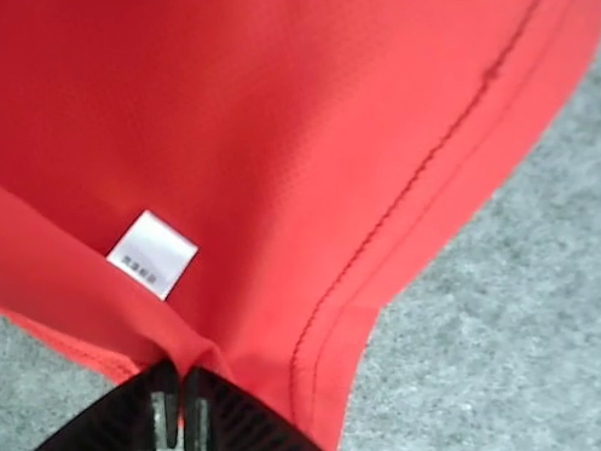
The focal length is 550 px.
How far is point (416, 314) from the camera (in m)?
0.15
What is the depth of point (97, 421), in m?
0.10
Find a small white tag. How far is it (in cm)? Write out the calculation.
Position in the image: (155, 269)
Edges: (125, 233), (180, 275)
Apparent span = sqrt((180 - 125)^2 + (275 - 233)^2) = 69 px
True span ≈ 1.7 cm
Distance = focal length * true span / apparent span = 550 * 1.7 / 69 = 13.6 cm
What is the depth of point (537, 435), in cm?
16.3
